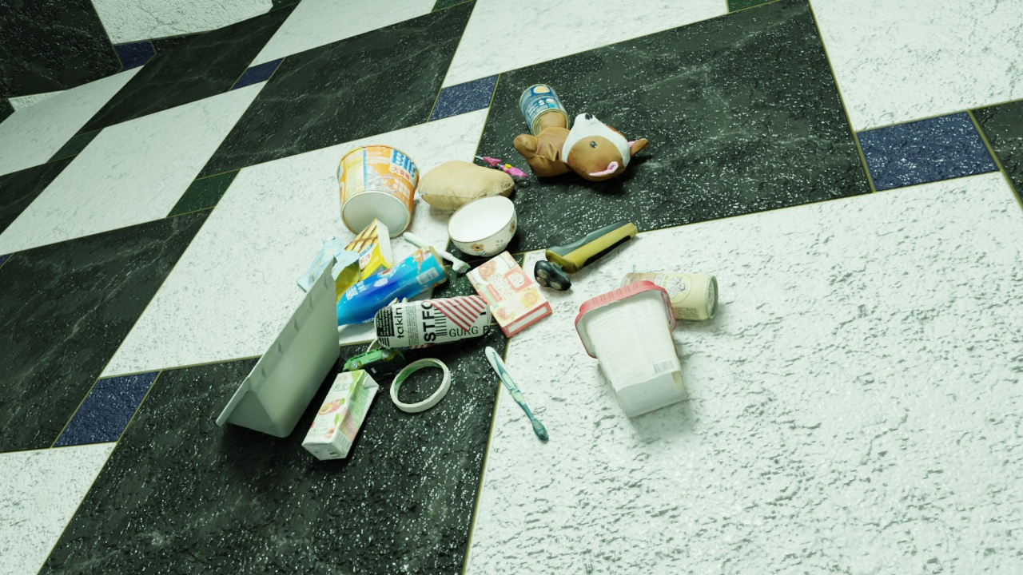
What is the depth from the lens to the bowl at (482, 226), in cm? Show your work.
Edge pixels: (447, 226), (516, 226)
Actual size parallel to the image plane ~ 11.1 cm
Size in pixels = 516 - 447 = 69 px
Focal length ~ 730 px
Depth = focal length * actual size / size in pixels = 730 * 11.1 / 69 = 117.4 cm
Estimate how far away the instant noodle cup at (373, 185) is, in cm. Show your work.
Edge pixels: (389, 146), (390, 237)
Actual size parallel to the image plane ~ 16.2 cm
Size in pixels = sqrt((390 - 389)**2 + (237 - 146)**2) = 91 px
Depth = focal length * actual size / size in pixels = 730 * 16.2 / 91 = 130.0 cm
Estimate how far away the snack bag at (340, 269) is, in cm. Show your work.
Edge pixels: (340, 240), (304, 291)
Actual size parallel to the image plane ~ 10.7 cm
Size in pixels = sqrt((340 - 304)**2 + (291 - 240)**2) = 62 px
Depth = focal length * actual size / size in pixels = 730 * 10.7 / 62 = 126.0 cm
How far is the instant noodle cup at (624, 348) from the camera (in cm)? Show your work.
Edge pixels: (614, 289), (656, 409)
Actual size parallel to the image plane ~ 15.0 cm
Size in pixels = sqrt((656 - 614)**2 + (409 - 289)**2) = 127 px
Depth = focal length * actual size / size in pixels = 730 * 15.0 / 127 = 86.2 cm
